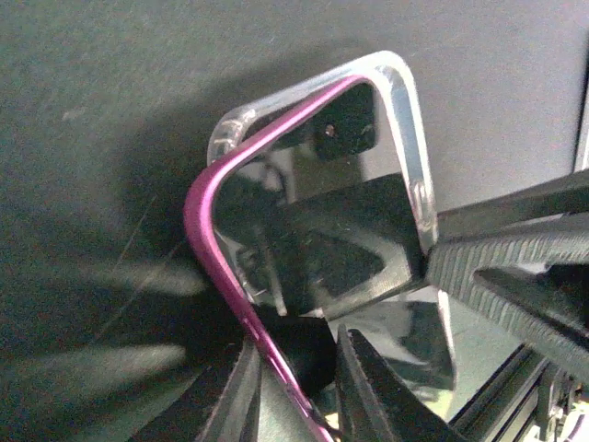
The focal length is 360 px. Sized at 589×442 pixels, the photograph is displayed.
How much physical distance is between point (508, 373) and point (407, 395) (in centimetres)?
26.8

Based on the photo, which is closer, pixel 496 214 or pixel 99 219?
pixel 99 219

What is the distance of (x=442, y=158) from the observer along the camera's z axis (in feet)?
0.523

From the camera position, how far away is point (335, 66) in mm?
109

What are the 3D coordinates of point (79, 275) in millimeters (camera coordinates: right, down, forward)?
(-43, 10, 71)

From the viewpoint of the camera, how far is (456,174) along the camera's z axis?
170 millimetres

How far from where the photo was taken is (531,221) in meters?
0.168

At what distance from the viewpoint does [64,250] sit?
0.227ft

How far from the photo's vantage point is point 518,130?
0.217 meters

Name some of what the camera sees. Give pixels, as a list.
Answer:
- clear phone case (414, 138)

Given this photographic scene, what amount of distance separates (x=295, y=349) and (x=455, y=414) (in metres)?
0.170

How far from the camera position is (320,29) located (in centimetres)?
10.4

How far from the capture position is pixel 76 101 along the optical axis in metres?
0.067

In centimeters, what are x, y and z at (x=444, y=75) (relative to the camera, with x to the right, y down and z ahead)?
(6.3, -6.3, 15.2)

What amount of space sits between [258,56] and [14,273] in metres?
0.072

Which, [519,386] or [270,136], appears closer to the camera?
[270,136]

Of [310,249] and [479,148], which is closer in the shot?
[310,249]
